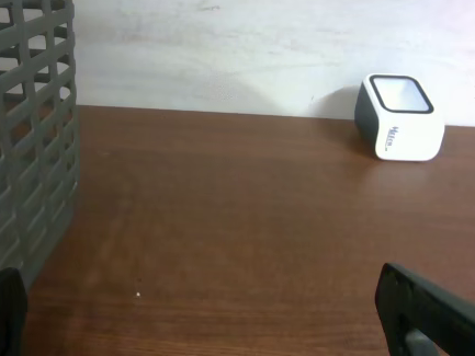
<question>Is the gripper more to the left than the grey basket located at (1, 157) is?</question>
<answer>nope</answer>
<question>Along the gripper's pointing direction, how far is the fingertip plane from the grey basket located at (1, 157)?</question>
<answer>Close to 117 millimeters.</answer>
